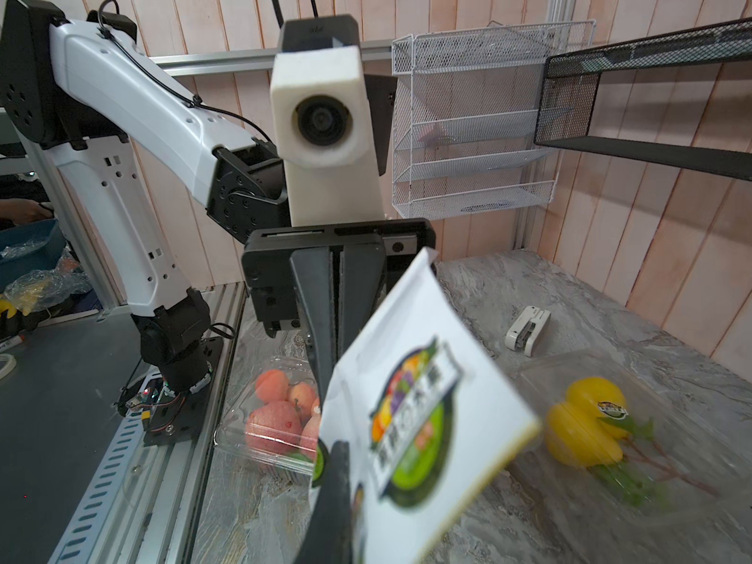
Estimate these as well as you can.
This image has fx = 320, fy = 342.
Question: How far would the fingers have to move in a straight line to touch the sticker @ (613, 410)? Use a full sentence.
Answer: The Euclidean distance from the gripper fingertips to the sticker @ (613, 410) is 0.359 m.

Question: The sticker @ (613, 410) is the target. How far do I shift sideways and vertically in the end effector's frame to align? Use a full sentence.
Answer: To line the gripper up with the sticker @ (613, 410) in its own frame, it should move 0.266 m to the right and 0.169 m down.

